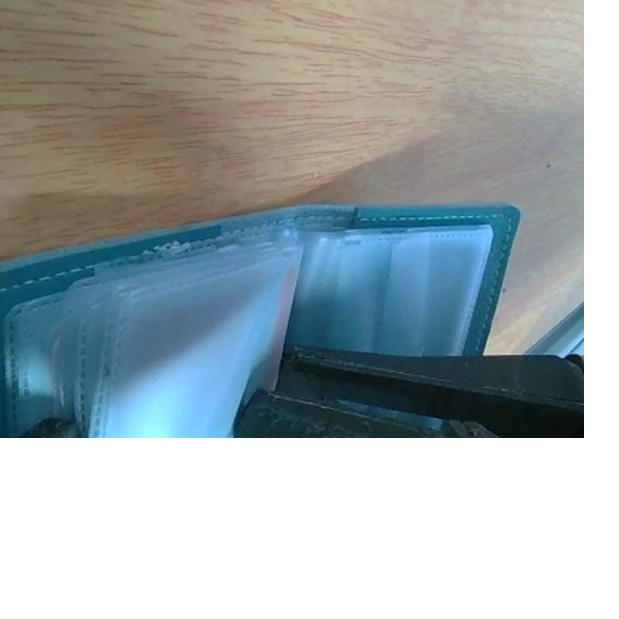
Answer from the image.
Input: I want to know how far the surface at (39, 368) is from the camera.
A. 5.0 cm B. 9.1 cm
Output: B
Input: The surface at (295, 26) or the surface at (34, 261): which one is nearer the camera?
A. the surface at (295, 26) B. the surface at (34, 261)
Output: B
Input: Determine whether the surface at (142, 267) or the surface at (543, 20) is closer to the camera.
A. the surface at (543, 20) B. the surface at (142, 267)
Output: B
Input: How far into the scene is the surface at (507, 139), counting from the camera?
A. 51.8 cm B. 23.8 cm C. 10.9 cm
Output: B
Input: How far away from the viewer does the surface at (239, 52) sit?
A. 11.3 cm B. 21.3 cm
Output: A
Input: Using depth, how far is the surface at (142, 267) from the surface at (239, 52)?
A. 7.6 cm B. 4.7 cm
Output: B
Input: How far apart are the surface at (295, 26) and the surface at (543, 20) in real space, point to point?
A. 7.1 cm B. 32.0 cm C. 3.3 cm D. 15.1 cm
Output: D
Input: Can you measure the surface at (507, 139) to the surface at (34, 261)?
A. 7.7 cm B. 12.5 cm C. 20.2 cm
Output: C
